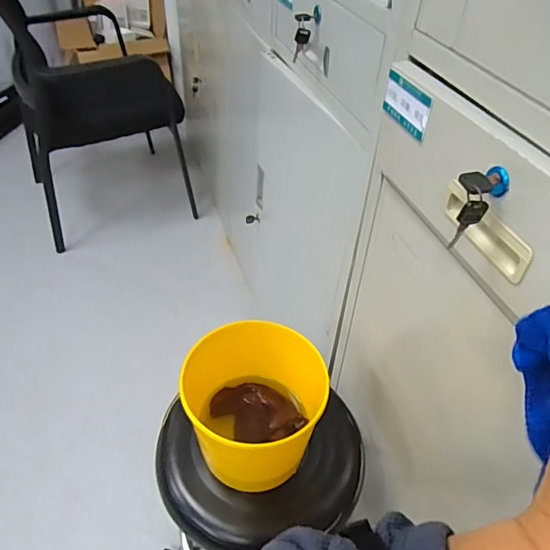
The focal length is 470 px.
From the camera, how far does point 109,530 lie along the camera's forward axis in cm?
118.9

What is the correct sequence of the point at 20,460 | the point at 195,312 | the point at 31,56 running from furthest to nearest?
the point at 195,312, the point at 31,56, the point at 20,460

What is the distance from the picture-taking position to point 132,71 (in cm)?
140.8

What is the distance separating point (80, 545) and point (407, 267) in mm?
1095

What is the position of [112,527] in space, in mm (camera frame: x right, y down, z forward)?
(-413, 639, 1192)

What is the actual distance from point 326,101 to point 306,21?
0.391 feet

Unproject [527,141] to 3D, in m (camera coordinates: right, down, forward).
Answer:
(0.191, -0.102, 0.363)

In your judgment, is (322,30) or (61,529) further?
(61,529)

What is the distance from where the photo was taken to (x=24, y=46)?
1291 millimetres

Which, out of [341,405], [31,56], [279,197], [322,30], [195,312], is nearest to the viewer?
[322,30]

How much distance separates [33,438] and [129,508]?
310 mm

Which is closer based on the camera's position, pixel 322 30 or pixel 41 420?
pixel 322 30

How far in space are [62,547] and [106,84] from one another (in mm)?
1262

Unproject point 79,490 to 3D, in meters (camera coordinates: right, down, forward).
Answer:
(-0.502, 0.549, 1.196)

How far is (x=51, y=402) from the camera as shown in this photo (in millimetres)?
1294

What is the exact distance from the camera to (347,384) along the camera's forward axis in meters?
0.88

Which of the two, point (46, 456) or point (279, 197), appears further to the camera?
point (46, 456)

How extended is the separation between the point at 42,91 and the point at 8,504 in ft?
3.64

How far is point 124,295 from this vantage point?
73.54 inches

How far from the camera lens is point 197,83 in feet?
5.99

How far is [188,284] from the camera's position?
1.84 metres

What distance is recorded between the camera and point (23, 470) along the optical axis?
116.7cm

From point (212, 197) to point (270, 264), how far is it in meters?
0.85
